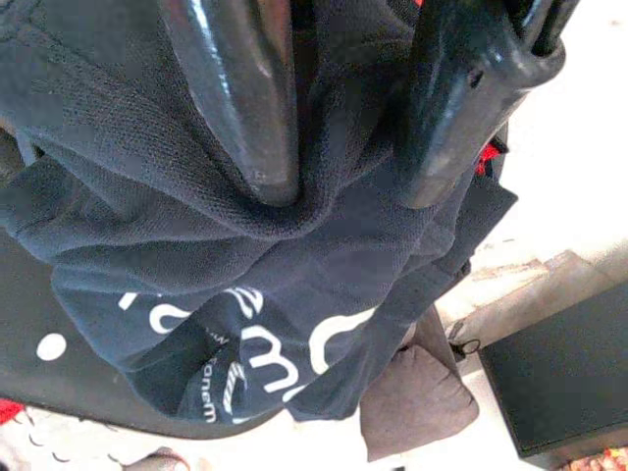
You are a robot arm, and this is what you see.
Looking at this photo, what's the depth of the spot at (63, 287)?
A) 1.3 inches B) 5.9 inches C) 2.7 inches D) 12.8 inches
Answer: B
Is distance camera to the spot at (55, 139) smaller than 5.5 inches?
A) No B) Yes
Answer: B
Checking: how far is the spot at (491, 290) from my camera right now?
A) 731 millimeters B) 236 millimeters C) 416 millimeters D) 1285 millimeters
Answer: D
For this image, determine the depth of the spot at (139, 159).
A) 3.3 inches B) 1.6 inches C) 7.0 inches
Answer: A
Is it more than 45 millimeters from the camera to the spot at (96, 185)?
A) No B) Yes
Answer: B
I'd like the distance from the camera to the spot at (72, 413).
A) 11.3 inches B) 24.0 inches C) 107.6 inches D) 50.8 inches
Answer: A
